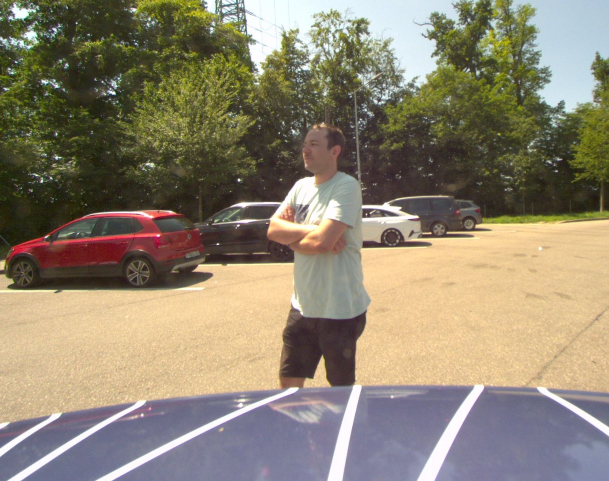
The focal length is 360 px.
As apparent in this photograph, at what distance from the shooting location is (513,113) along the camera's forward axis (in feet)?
86.6

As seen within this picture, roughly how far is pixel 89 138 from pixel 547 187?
36.9 metres

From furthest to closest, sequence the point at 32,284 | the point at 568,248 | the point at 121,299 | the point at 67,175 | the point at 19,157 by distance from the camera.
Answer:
the point at 67,175, the point at 19,157, the point at 568,248, the point at 32,284, the point at 121,299

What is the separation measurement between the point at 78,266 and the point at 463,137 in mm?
25788

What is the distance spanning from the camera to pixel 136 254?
24.4 ft

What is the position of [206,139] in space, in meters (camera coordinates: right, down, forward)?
(-4.12, -4.51, 16.44)

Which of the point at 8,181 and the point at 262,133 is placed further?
the point at 262,133

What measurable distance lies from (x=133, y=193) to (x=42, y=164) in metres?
4.62

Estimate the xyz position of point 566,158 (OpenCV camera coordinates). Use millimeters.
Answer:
(24441, -7513, 29421)

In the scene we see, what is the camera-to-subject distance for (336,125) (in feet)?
93.8

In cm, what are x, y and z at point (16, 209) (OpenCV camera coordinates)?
(-1492, -180, 2169)

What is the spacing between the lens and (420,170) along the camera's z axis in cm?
2577

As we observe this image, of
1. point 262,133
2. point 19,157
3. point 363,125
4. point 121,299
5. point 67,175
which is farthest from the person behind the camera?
point 363,125

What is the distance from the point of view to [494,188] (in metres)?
27.6

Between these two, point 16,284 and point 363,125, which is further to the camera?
point 363,125

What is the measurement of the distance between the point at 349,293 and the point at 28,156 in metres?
17.2

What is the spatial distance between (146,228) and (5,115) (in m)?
11.0

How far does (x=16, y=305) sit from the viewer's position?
24.7 ft

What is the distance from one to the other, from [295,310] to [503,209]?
33610 millimetres

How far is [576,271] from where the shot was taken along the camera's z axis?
717 cm

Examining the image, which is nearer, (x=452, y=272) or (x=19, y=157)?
(x=452, y=272)

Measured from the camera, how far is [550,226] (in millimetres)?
17446

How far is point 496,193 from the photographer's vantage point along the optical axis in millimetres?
29036
